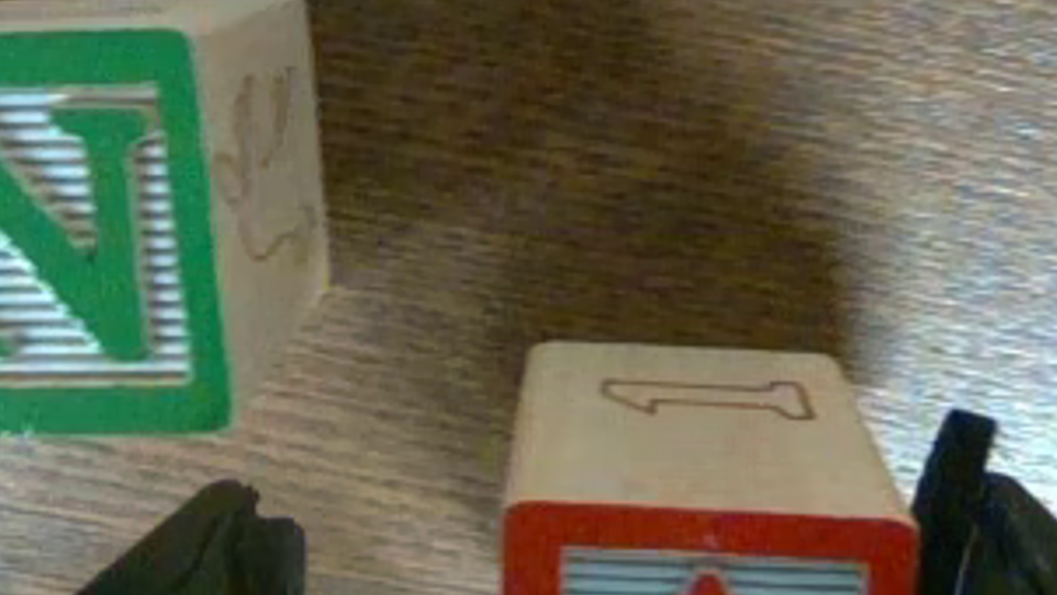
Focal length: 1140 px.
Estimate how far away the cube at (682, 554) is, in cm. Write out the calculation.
Actual size ≈ 3.0 cm
Opposite edges: (505, 554), (915, 554)
Size in pixels = 915 − 505 = 410 px
Depth = focal length × actual size / size in pixels = 1140 × 3.0 / 410 = 8.3 cm
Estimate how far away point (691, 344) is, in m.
0.112
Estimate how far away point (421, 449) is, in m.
0.116
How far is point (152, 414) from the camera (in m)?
0.083
